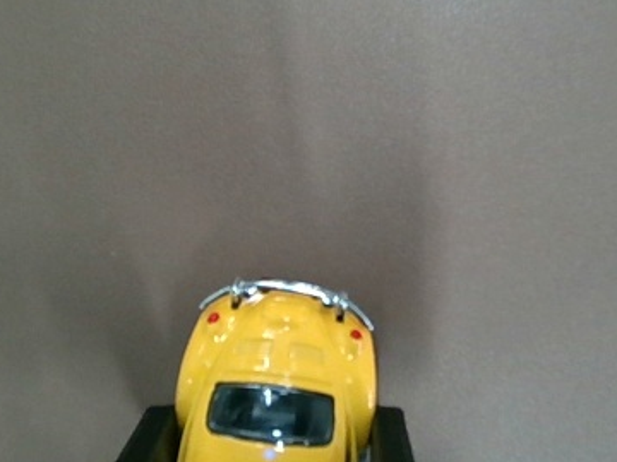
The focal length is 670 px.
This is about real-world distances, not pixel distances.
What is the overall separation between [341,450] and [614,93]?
106mm

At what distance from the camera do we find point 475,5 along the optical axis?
0.16 m

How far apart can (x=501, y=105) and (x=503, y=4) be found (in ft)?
0.08

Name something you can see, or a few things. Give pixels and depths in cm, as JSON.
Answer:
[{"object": "car", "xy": [271, 457], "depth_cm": 13.5}]

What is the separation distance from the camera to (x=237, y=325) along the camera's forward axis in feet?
0.48

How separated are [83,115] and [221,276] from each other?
0.05m

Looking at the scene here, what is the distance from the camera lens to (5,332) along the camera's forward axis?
168 millimetres

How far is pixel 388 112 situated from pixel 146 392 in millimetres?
92

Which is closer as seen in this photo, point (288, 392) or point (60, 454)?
point (288, 392)

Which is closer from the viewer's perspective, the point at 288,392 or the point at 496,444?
the point at 288,392

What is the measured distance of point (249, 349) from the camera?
0.468 ft

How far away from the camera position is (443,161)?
16.1 cm

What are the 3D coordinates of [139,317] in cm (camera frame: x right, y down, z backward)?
(-4.2, 2.1, -16.7)

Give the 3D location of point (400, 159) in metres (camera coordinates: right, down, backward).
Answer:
(0.022, -0.017, -0.161)

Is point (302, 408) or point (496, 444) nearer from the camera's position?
point (302, 408)

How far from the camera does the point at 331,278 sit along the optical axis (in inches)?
6.49

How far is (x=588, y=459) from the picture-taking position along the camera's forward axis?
0.17 m

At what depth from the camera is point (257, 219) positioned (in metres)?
0.16
